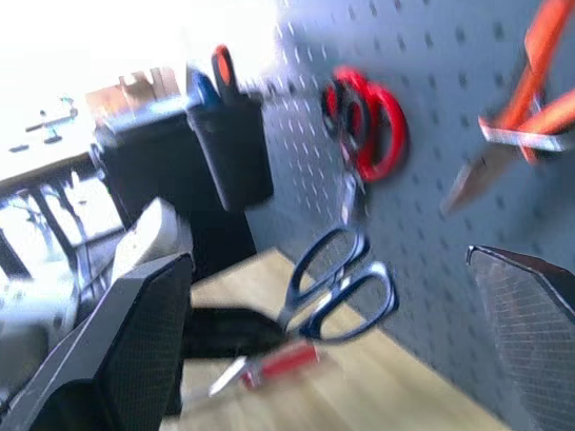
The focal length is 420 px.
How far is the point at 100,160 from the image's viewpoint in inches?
32.80

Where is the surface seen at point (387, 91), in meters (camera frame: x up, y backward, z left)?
(0.089, -0.300, -0.072)

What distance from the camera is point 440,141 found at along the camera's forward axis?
27.3 cm

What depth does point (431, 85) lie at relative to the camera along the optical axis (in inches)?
10.40

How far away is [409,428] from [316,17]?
345mm

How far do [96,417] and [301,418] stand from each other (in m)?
0.335

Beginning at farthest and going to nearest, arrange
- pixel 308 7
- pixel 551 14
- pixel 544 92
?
pixel 308 7 → pixel 544 92 → pixel 551 14

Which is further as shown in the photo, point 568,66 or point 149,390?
point 568,66

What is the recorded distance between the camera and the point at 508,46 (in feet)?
0.683

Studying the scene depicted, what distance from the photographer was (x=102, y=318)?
7.2 centimetres

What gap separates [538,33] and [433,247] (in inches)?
7.27

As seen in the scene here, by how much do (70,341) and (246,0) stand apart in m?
0.451

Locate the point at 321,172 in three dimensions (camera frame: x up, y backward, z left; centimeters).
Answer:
(4.5, -43.6, -3.7)

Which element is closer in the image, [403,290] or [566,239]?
[566,239]

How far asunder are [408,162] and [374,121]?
41 millimetres

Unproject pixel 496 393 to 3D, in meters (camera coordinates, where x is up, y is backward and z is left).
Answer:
(-0.139, -0.316, -0.164)

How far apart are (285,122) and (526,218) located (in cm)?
28.9

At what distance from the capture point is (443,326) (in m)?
0.350

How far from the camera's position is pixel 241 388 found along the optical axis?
40.9 cm

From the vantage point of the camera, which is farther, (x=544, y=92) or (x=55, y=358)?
(x=544, y=92)

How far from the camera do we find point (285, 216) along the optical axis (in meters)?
0.590

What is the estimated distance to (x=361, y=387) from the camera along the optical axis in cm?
37.4

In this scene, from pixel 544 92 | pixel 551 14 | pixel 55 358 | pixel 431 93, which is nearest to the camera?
pixel 55 358
